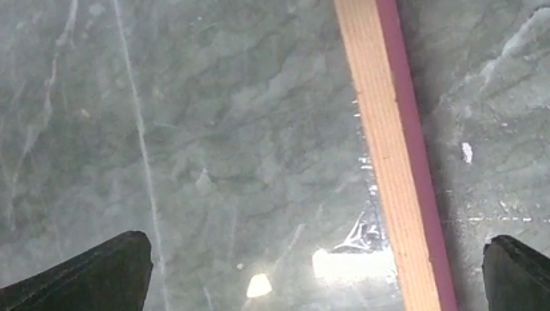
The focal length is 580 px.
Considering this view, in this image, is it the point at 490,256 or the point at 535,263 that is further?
the point at 490,256

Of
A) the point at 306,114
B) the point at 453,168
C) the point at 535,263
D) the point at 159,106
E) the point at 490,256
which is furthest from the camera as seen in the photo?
the point at 159,106

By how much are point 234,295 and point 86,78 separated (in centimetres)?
13.0

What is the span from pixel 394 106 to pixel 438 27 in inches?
1.25

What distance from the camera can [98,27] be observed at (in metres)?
0.28

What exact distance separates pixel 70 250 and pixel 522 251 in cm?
28.7

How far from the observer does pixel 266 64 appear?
0.790ft

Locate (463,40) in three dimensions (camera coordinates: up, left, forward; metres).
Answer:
(0.040, -0.067, 0.199)

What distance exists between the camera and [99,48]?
0.922ft

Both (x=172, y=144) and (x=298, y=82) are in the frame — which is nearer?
(x=298, y=82)

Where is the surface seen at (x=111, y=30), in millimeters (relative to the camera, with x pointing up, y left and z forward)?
(57, 73, 273)

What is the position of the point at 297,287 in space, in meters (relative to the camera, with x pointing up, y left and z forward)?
(-0.063, -0.011, 0.276)

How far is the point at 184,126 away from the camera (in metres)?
0.27

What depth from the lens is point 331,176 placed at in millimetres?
245

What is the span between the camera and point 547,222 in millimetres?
207

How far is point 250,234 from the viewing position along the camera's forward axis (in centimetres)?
27.8

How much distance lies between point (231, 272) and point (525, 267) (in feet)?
0.65

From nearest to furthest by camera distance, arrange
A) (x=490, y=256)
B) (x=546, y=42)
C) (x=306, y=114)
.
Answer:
(x=490, y=256)
(x=546, y=42)
(x=306, y=114)

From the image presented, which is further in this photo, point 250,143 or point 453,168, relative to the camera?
point 250,143

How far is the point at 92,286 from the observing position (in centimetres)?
12.0

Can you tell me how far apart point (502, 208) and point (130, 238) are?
14.0 centimetres

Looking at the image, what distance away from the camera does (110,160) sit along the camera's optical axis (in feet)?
1.00

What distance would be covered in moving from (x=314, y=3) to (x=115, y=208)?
0.530ft
